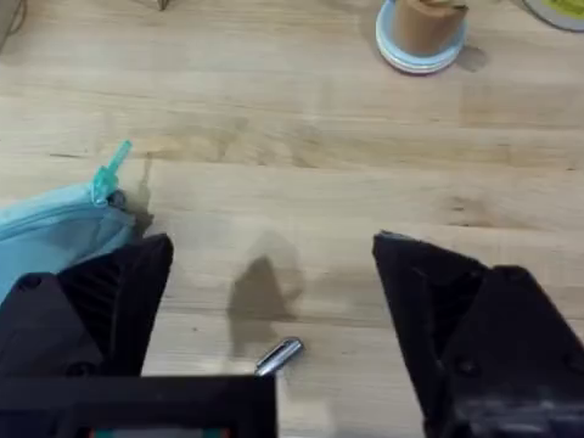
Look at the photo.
Checking the point at (303, 269) against the point at (80, 213), the one with less depth is the point at (80, 213).
Of the point at (22, 205) and the point at (248, 344), the one sitting further away is the point at (248, 344).
The point at (22, 205) and the point at (211, 357) sit about 7.5 in from each other.
From the viewpoint of this photo, the point at (211, 357) is 14.7 in away.
The point at (414, 235) lies at roughly 15.4 in from the camera.
From where the picture was taken, the point at (174, 287) is about 15.2 in away.
The point at (248, 344) lies at a distance from the point at (303, 269) of about 3.1 in.
